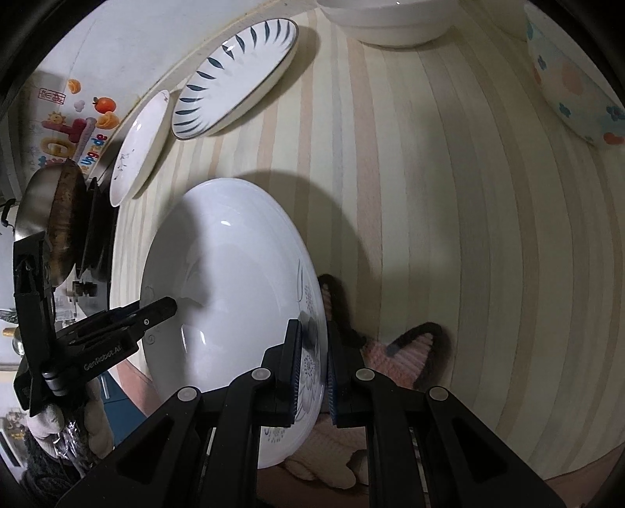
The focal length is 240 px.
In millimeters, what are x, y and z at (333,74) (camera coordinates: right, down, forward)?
(17, -154, 148)

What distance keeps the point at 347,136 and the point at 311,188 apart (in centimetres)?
4.3

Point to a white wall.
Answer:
(117,59)

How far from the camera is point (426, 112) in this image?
0.116 m

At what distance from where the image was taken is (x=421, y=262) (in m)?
0.117

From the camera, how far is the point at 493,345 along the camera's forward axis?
95 mm

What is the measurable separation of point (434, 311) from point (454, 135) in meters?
0.103

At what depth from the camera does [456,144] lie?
0.356 ft

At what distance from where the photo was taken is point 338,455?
126mm

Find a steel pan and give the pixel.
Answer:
(51, 219)

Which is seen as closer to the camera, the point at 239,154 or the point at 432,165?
the point at 432,165

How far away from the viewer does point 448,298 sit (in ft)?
0.359

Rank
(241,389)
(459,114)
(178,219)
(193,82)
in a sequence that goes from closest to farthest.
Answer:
(241,389), (459,114), (178,219), (193,82)

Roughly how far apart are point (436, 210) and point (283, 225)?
81 millimetres

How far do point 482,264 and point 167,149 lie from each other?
1.163 ft

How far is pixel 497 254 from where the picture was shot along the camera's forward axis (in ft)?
0.322

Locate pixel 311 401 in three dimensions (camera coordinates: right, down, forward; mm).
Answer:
(0, 63, 102)

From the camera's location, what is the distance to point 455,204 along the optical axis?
110mm

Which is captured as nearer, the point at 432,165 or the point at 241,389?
the point at 241,389
